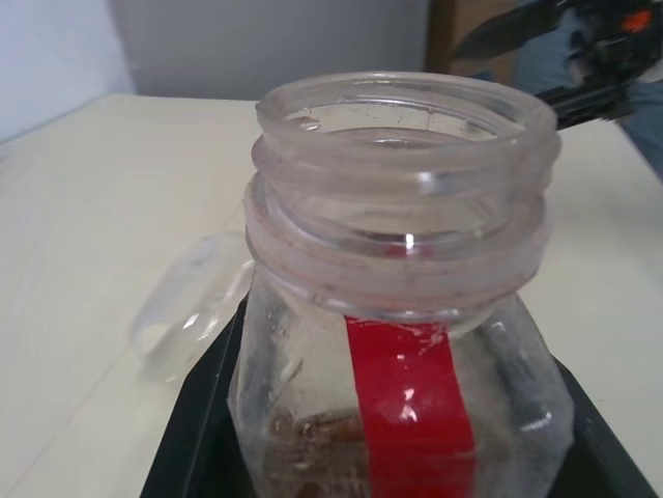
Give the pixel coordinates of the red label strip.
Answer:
(409, 399)

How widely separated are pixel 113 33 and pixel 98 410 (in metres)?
0.781

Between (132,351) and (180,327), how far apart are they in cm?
3.2

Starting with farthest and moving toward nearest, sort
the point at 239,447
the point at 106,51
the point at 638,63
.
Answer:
the point at 106,51 > the point at 638,63 > the point at 239,447

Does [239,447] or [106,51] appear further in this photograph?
[106,51]

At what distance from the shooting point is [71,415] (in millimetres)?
222

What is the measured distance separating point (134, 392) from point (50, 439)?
1.72 inches

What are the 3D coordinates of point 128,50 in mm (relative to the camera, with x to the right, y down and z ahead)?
(-387, -377, 773)

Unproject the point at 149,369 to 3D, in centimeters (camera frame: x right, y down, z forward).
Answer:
(-10.9, 7.2, 24.3)

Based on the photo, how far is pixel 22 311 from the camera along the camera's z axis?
296mm

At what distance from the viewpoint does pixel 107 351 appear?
0.258m

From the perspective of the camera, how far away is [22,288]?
320 mm

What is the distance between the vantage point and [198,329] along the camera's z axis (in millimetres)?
263

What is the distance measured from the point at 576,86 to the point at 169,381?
0.275 m

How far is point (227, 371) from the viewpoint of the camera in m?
0.069

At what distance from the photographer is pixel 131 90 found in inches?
31.57

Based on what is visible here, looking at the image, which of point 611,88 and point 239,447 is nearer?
point 239,447

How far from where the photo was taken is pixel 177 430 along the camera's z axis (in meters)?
0.062
